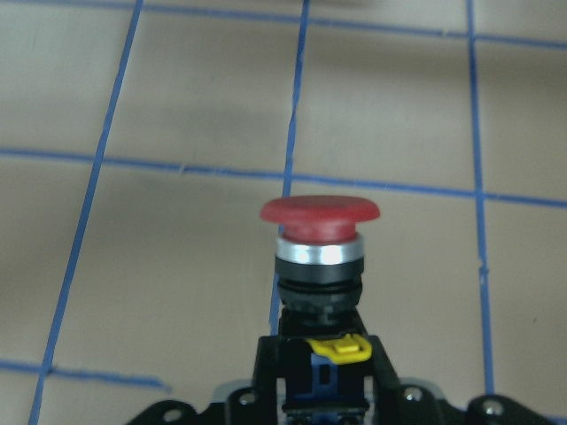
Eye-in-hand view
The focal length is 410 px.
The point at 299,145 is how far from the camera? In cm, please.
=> 53.0 cm or so.
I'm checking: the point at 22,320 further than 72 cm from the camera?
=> No
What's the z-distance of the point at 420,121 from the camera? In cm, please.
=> 54.4 cm from the camera.
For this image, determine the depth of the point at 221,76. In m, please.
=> The point at 221,76 sits about 0.560 m away.
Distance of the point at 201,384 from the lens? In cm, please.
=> The camera is 43.9 cm from the point at 201,384.
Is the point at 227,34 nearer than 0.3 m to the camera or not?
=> No
